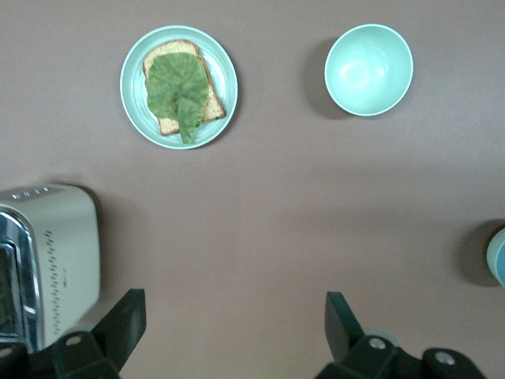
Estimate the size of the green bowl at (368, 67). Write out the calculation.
Actual size ~ 13.8 cm
Edge pixels: (338, 39), (400, 101)
Apparent size = sqrt((400 - 338)**2 + (101 - 39)**2) = 88 px
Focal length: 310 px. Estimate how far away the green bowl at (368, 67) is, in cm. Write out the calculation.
Distance = focal length * actual size / apparent size = 310 * 13.8 / 88 = 48.6 cm
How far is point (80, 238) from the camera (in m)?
0.516
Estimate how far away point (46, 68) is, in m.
0.534
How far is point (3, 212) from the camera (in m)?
0.403
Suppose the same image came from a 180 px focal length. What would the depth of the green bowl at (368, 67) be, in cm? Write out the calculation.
Distance = focal length * actual size / apparent size = 180 * 13.8 / 88 = 28.2 cm
